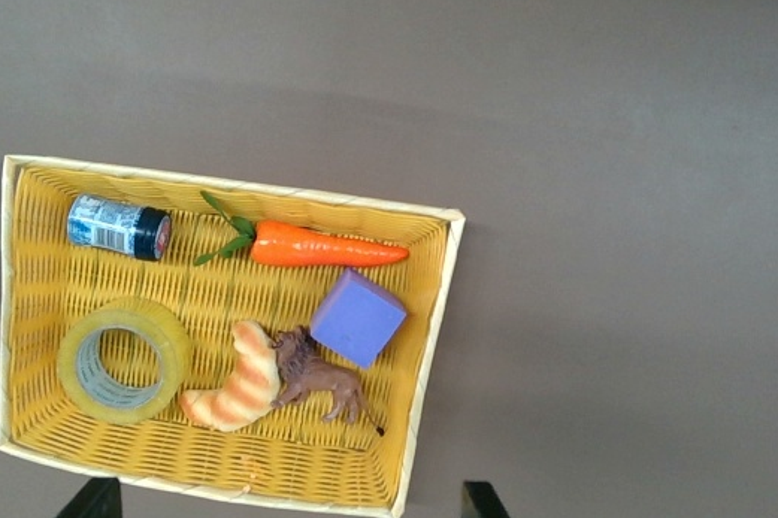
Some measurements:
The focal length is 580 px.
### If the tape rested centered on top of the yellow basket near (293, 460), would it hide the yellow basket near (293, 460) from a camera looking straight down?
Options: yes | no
no

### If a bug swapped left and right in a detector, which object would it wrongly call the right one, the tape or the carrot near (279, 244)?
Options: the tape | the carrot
the tape

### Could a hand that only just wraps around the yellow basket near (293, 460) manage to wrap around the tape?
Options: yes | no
yes

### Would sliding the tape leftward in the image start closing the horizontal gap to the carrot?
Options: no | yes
no

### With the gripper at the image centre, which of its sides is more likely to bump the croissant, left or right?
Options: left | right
left

